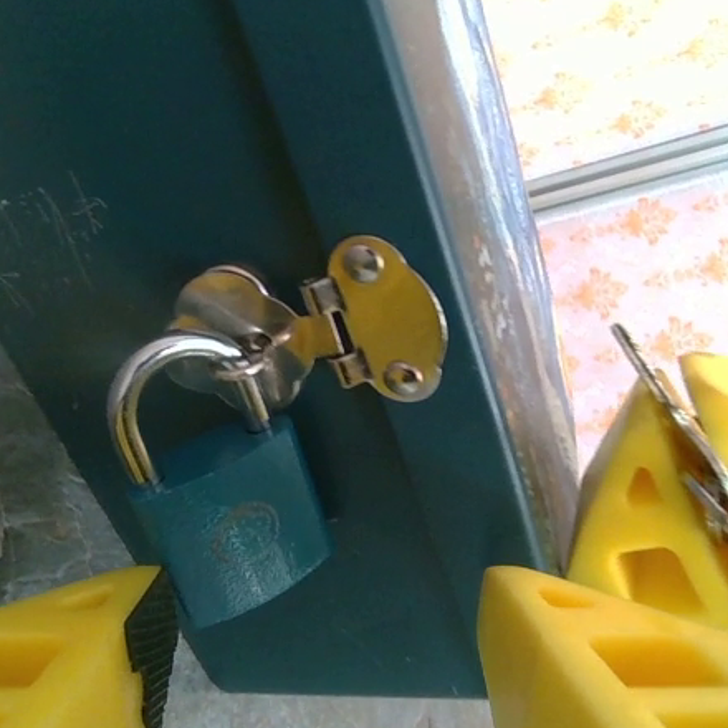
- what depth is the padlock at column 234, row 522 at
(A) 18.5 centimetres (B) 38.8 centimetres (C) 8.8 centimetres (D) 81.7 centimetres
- C
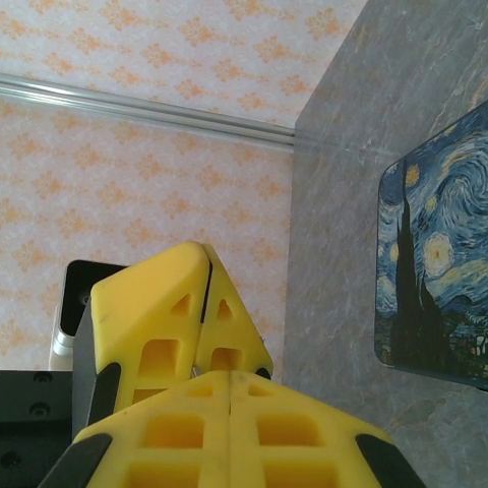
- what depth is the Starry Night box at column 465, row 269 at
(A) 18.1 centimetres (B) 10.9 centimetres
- A
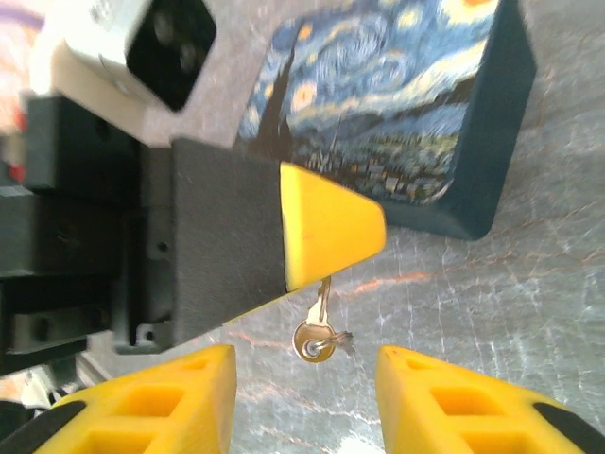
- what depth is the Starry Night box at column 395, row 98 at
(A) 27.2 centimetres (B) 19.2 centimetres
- B
